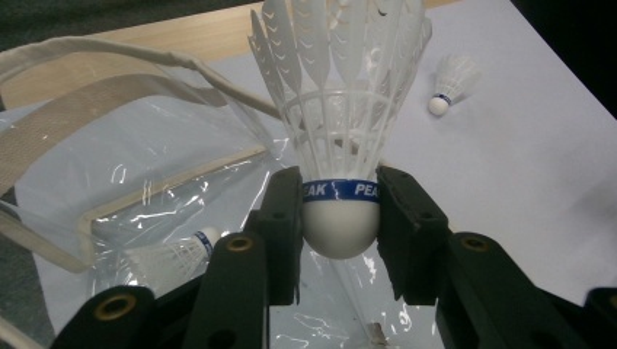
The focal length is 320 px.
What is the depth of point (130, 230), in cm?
30.9
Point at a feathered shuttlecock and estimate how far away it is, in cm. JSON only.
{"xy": [163, 263], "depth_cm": 26.1}
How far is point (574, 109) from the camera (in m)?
0.515
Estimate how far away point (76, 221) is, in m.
0.298
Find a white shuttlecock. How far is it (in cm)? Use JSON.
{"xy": [459, 73], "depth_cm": 43.0}
